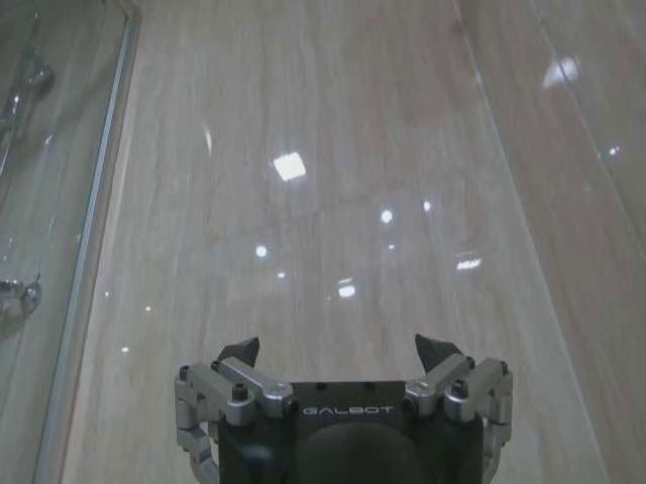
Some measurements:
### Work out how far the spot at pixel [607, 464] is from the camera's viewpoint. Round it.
0.45 m

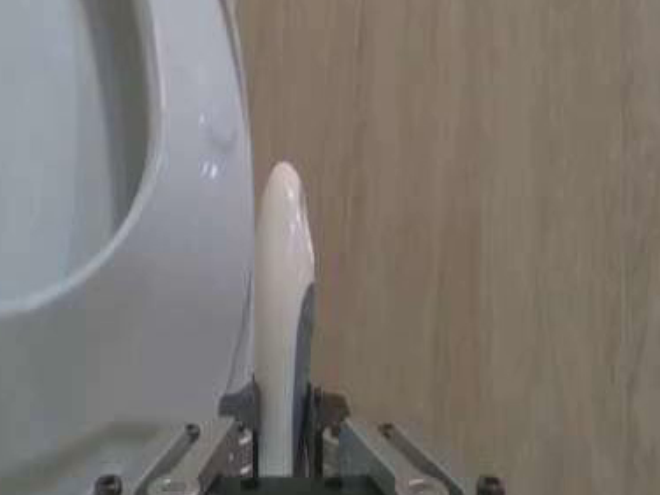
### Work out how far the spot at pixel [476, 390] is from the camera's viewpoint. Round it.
0.58 m

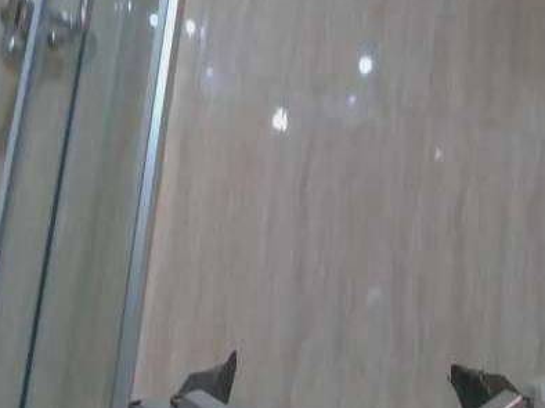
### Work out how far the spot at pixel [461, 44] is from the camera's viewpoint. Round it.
1.14 m

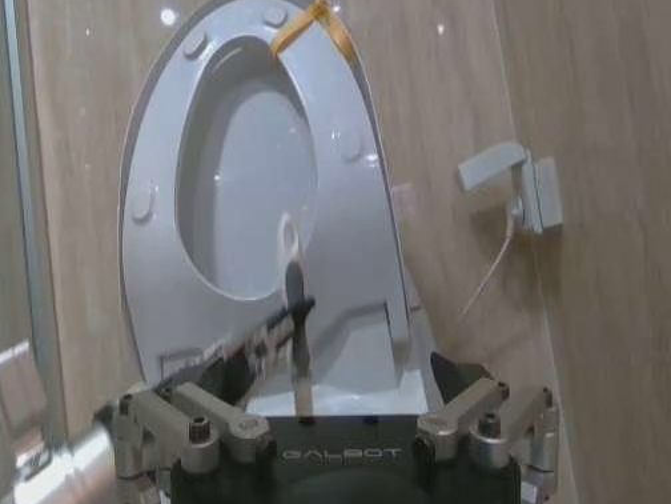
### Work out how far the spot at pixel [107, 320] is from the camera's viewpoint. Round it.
0.91 m

